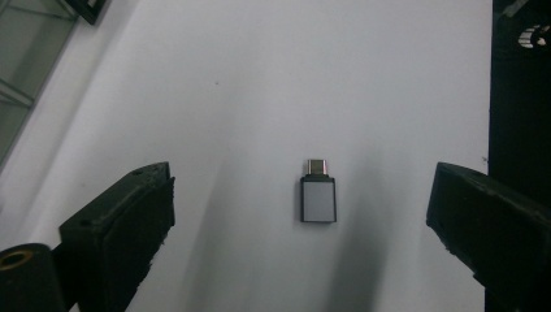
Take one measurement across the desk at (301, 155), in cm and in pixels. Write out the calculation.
True size ≈ 21.5 cm
Opposite edges: (13, 155), (485, 155)
Size in pixels = 485 - 13 = 472 px
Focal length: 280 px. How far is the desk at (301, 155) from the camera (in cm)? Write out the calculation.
Distance from the camera = focal length × true size / size in pixels = 280 × 21.5 / 472 = 12.8 cm
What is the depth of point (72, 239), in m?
0.056
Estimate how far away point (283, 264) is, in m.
0.116
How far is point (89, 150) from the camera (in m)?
0.126
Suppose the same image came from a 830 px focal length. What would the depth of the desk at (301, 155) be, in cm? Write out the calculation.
Distance from the camera = focal length × true size / size in pixels = 830 × 21.5 / 472 = 37.8 cm
